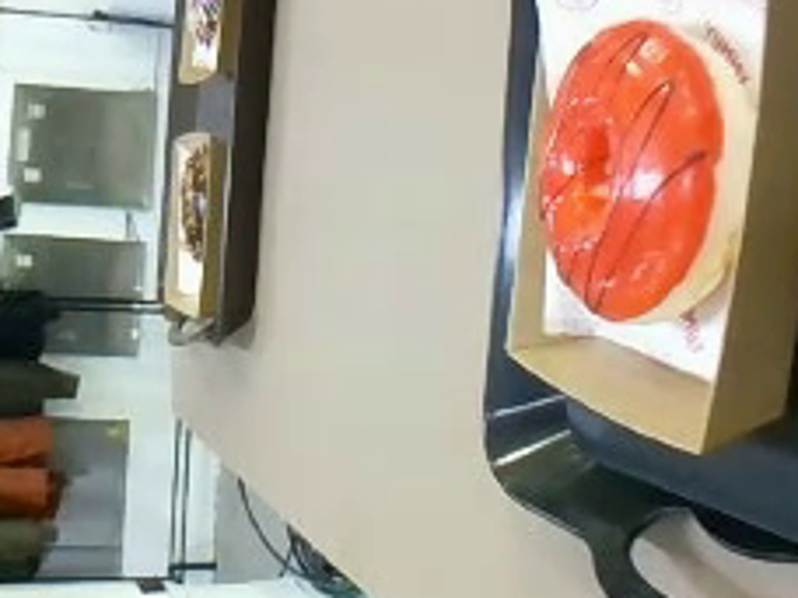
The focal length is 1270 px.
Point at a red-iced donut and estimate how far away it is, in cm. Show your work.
Location: (649, 148)
Endpoints: (625, 318), (663, 27)
Size in pixels = √((663 - 625)² + (318 - 27)²) = 293 px
Actual size ≈ 8.9 cm
Distance from the camera = focal length × actual size / size in pixels = 1270 × 8.9 / 293 = 38.6 cm
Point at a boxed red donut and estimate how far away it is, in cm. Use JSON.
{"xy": [687, 40], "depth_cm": 35.6}
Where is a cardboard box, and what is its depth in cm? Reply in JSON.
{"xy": [687, 410], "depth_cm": 35.5}
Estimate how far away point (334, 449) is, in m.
0.764
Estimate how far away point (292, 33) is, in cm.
89.6
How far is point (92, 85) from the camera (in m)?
4.520
